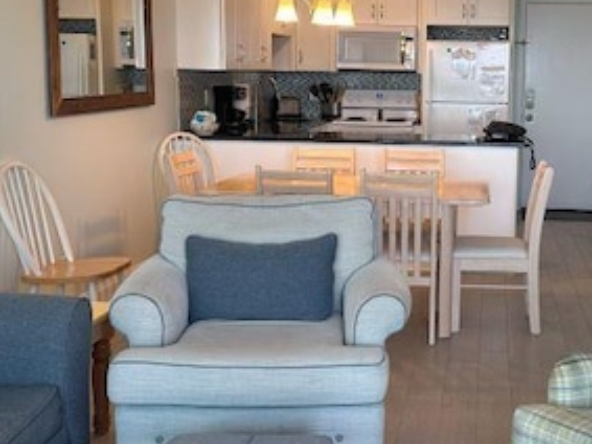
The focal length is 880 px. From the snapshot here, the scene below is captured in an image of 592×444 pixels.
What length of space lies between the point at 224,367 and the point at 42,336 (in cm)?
52

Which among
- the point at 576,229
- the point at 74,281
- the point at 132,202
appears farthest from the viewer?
the point at 576,229

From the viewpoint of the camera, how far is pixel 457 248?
4411 mm

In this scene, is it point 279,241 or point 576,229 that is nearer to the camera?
point 279,241

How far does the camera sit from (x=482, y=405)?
11.6 ft

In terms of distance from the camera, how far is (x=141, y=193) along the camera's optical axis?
5.69 m

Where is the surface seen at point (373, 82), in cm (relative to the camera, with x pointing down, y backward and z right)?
(-133, -830, 74)

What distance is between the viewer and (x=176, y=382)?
9.01 ft

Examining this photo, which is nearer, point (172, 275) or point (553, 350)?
point (172, 275)

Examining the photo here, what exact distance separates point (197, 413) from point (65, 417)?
1.21ft

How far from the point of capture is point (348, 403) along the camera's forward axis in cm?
272

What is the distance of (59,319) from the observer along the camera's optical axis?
2.71 m

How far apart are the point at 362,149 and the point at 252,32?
1.83 metres

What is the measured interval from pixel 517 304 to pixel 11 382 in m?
3.13

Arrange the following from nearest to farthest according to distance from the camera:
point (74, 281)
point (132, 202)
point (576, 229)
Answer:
point (74, 281), point (132, 202), point (576, 229)

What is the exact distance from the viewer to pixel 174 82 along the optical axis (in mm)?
6190

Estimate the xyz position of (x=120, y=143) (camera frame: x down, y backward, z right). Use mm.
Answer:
(-466, -5364, -1008)

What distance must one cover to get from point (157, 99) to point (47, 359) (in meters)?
3.41

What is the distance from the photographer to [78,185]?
15.9 ft

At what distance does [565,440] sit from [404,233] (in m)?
2.23

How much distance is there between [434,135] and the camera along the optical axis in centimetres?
796

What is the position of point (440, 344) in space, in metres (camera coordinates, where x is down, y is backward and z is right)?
(0.61, -4.33, 0.72)

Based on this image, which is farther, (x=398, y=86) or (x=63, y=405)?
(x=398, y=86)
